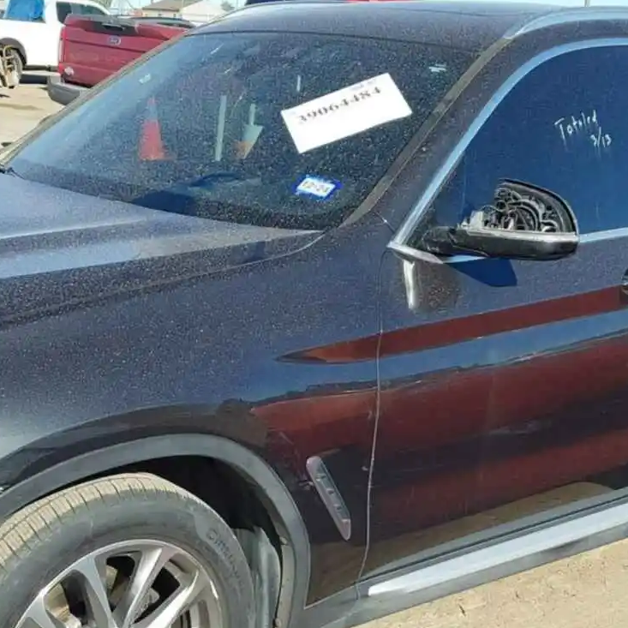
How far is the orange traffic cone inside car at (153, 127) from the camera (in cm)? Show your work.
Edge pixels: (149, 98), (161, 161)
Physical span ≈ 19.2 cm
Span in the image = √((161 − 149)² + (161 − 98)²) = 64 px
Focal length ≈ 1220 px
Distance = focal length × physical span ÷ span in the image = 1220 × 19.2 ÷ 64 = 366.0 cm
